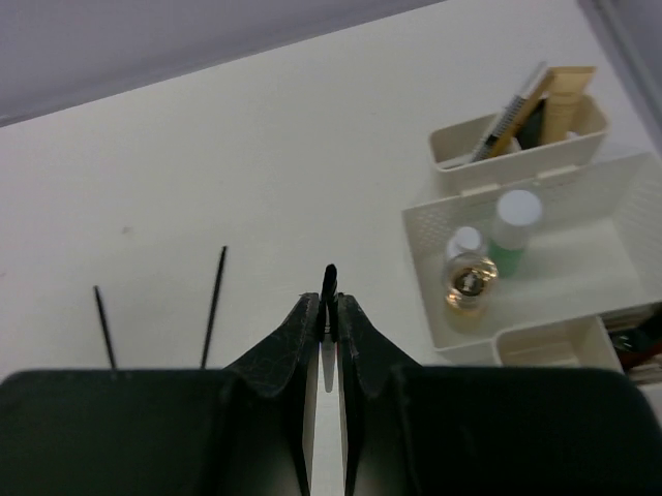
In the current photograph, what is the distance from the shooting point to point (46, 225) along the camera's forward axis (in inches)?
22.43

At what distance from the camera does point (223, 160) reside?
1.765ft

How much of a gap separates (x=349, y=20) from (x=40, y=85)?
0.52m

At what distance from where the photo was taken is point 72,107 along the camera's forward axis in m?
0.67

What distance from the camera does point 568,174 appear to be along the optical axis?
0.32 metres

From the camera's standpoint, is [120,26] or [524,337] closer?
[524,337]

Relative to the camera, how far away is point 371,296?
41.7 centimetres

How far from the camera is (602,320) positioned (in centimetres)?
24.5

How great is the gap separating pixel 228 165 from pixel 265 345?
470 mm

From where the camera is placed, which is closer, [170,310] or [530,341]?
[530,341]

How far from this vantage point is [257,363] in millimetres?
84

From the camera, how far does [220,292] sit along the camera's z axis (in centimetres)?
46.1

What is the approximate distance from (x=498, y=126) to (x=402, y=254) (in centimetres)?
16.3

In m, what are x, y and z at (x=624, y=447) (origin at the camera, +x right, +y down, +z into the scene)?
(0.022, 0.015, 0.029)

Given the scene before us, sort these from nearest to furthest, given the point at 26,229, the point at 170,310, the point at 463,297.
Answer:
the point at 463,297, the point at 170,310, the point at 26,229

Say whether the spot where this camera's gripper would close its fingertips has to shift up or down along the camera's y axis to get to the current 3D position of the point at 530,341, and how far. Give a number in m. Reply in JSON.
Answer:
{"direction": "down", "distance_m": 0.047}

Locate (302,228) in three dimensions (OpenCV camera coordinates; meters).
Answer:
(-0.028, -0.020, 0.468)

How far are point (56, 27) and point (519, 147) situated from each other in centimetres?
64.0

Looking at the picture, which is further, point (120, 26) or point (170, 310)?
point (120, 26)

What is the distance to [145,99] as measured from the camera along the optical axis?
62.7 cm

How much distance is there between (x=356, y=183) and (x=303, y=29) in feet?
0.96

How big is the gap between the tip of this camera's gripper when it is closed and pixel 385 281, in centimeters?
27.8

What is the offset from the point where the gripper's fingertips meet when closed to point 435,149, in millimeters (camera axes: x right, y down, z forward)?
(89, -100, 184)

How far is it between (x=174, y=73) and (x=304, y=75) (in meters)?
0.23

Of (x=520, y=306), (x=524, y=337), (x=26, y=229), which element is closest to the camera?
(x=524, y=337)

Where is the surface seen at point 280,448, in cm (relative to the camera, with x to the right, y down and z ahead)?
(-0.7, 3.0, 6.1)

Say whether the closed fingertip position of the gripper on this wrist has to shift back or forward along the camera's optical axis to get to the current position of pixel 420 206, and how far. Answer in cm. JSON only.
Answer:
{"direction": "forward", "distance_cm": 18.6}
